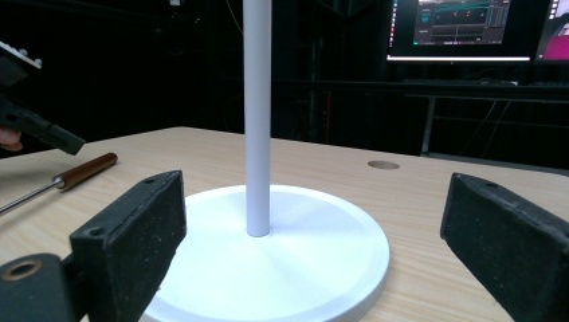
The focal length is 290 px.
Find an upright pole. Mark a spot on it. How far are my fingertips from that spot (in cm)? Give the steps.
Where the fingertips would meet: pixel (306, 183), depth ≈ 11.2 cm
Upright pole: pixel (256, 113), depth ≈ 20.9 cm
Forward = object depth − fingertip depth = 20.9 − 11.2 = 9.7 cm
Right of the fingertips ≈ -2.8 cm
Down from the fingertips ≈ -4.3 cm
Distance = √(forward² + right² + down²) = √(9.7² + (-2.8)² + (-4.3)²) = 11.0 cm
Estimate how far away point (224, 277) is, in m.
0.187
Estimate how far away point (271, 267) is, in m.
0.196
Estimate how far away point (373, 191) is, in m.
0.353
